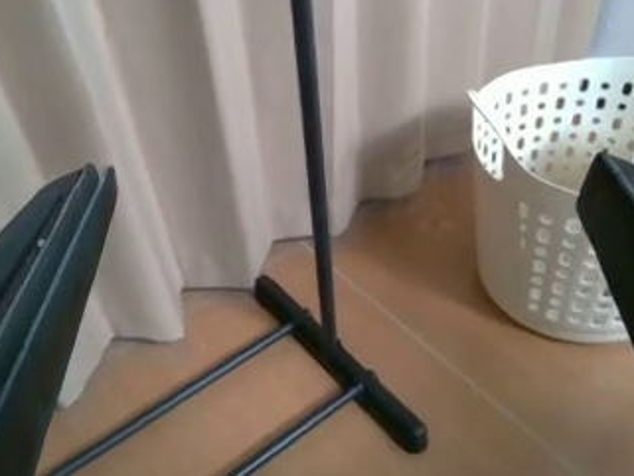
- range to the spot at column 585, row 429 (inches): 37.7
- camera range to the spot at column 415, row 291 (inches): 46.3
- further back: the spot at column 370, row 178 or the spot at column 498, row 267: spot at column 370, row 178
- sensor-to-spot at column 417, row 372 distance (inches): 41.1
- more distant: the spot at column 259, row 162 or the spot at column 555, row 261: spot at column 259, row 162
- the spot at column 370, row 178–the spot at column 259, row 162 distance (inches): 10.7
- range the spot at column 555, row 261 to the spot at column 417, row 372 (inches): 11.0
